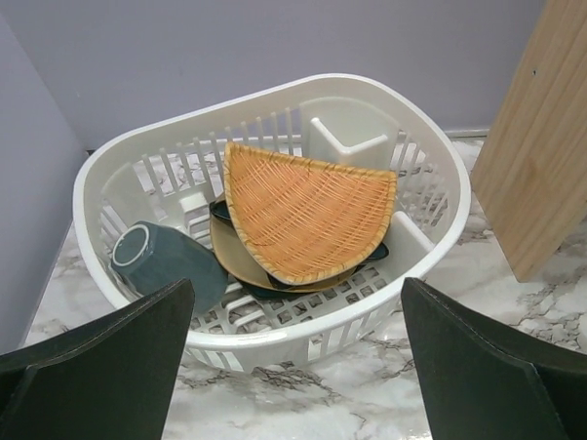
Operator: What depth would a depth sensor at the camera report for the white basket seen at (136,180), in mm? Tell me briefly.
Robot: 475 mm.
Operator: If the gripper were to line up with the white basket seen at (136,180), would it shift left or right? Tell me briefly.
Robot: The white basket seen at (136,180)? left.
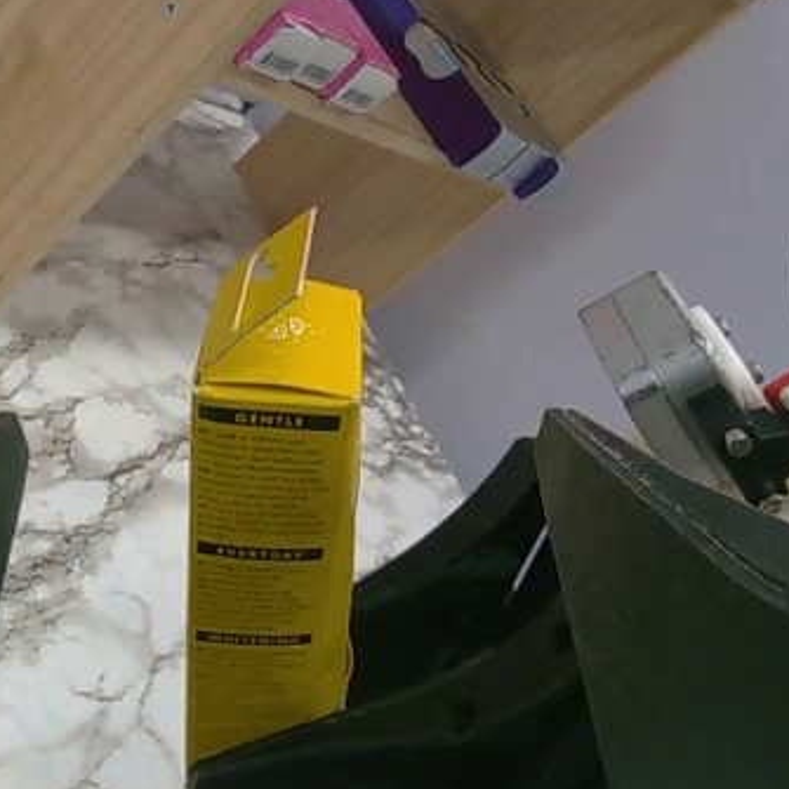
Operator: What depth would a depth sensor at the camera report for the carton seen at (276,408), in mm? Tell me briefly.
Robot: 176 mm.
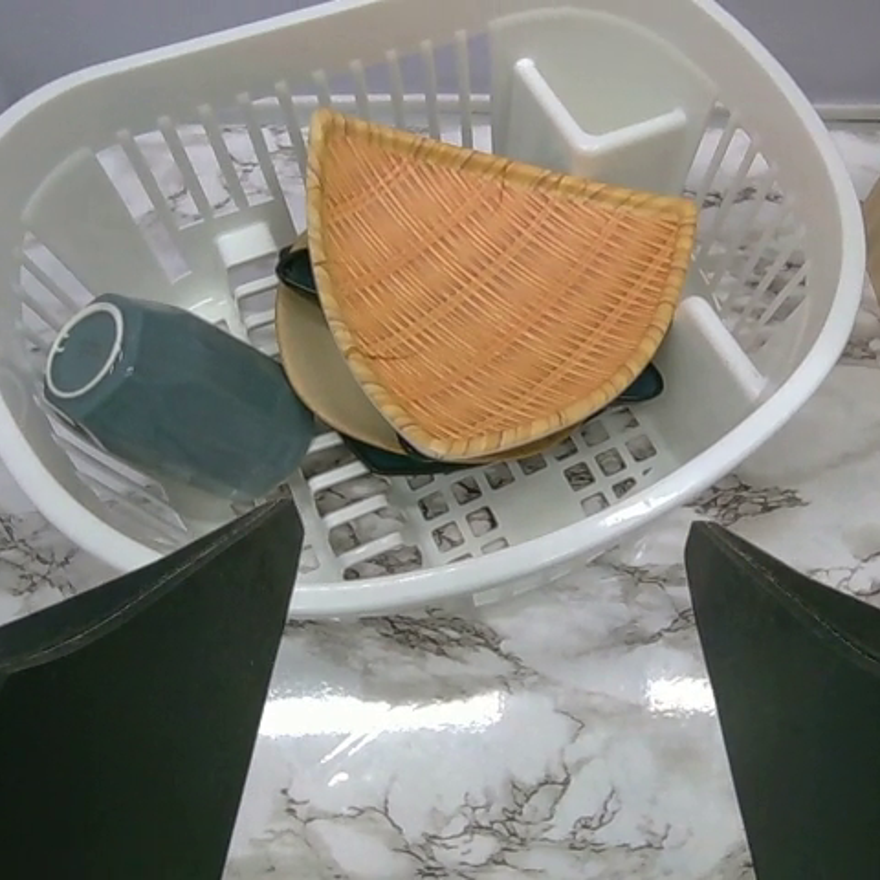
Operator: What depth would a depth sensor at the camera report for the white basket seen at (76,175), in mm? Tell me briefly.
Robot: 375 mm.
